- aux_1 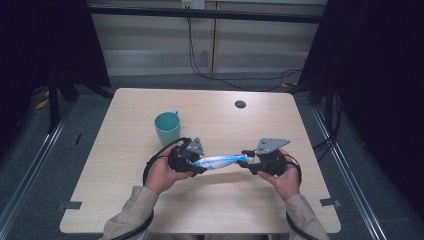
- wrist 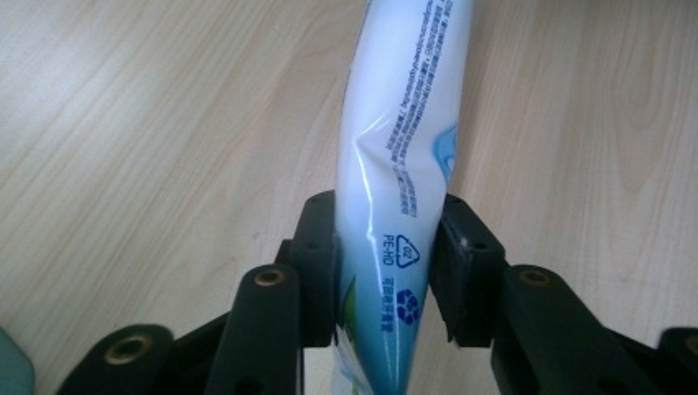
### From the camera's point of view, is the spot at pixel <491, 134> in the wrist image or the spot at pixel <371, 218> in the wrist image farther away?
the spot at pixel <491, 134> in the wrist image

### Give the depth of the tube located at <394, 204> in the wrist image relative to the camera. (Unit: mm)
approximately 80 mm

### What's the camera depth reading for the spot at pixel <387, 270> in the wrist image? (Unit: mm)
approximately 77 mm

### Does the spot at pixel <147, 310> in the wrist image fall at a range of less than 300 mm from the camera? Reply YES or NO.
YES

